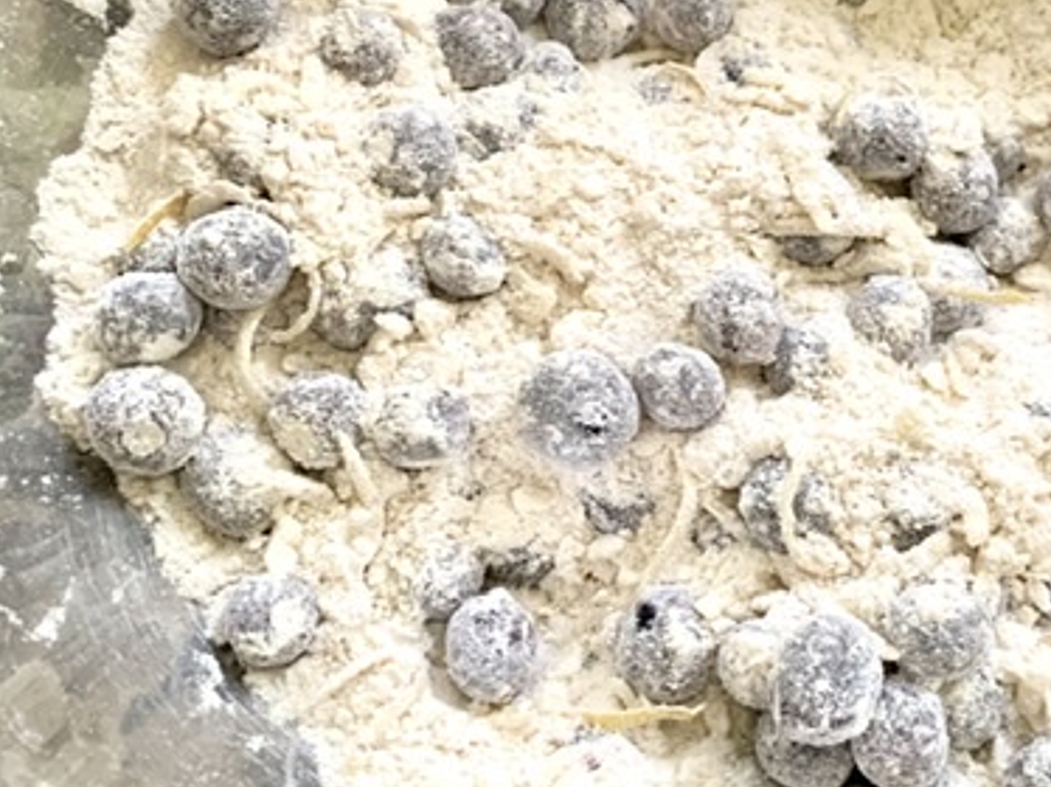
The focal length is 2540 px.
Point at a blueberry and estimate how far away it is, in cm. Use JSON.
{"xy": [827, 681], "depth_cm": 28.4}
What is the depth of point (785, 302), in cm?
32.2
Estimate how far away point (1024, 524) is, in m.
0.304
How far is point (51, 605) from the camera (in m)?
0.286
